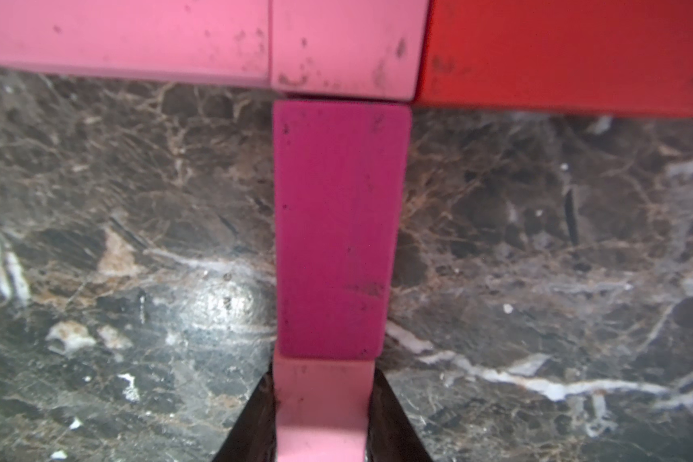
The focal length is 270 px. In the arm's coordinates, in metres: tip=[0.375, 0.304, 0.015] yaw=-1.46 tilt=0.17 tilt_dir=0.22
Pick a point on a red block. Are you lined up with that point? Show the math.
Red block: at (564, 41)
Spot straight below the gripper: (321, 381)
Error right in the image ~ 0.046 m
Error up in the image ~ 0.093 m
Image right, in the arm's axes = (cos(yaw), sin(yaw)) = (cos(-1.46), sin(-1.46)) = (0.111, -0.994)
Image up, in the arm's axes = (-sin(yaw), cos(yaw)) = (0.994, 0.111)
Move = error right * image right + error up * image up = 0.046 * (0.111, -0.994) + 0.093 * (0.994, 0.111) = (0.098, -0.035) m
Goal = tip + move = (0.375, 0.304) + (0.098, -0.035) = (0.473, 0.269) m
Distance to move = sqrt(0.098**2 + (-0.035)**2) = 0.104 m
Lined up (within 0.02 m)? 0.104 >= 0.02, so no
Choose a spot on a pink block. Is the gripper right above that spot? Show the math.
Pink block: at (112, 25)
Spot straight below the gripper: (321, 381)
Error right in the image ~ -0.040 m
Error up in the image ~ 0.095 m
Image right, in the arm's axes = (cos(yaw), sin(yaw)) = (cos(-1.46), sin(-1.46)) = (0.111, -0.994)
Image up, in the arm's axes = (-sin(yaw), cos(yaw)) = (0.994, 0.111)
Move = error right * image right + error up * image up = -0.040 * (0.111, -0.994) + 0.095 * (0.994, 0.111) = (0.090, 0.050) m
Goal = tip + move = (0.375, 0.304) + (0.090, 0.050) = (0.465, 0.354) m
Distance to move = sqrt(0.090**2 + 0.050**2) = 0.103 m
Lined up (within 0.02 m)? 0.103 >= 0.02, so no
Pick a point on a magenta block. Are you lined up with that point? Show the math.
Magenta block: at (337, 230)
Spot straight below the gripper: (321, 381)
Error right in the image ~ 0.004 m
Error up in the image ~ 0.057 m
Image right, in the arm's axes = (cos(yaw), sin(yaw)) = (cos(-1.46), sin(-1.46)) = (0.111, -0.994)
Image up, in the arm's axes = (-sin(yaw), cos(yaw)) = (0.994, 0.111)
Move = error right * image right + error up * image up = 0.004 * (0.111, -0.994) + 0.057 * (0.994, 0.111) = (0.057, 0.002) m
Goal = tip + move = (0.375, 0.304) + (0.057, 0.002) = (0.432, 0.306) m
Distance to move = sqrt(0.057**2 + 0.002**2) = 0.057 m
Lined up (within 0.02 m)? 0.057 >= 0.02, so no
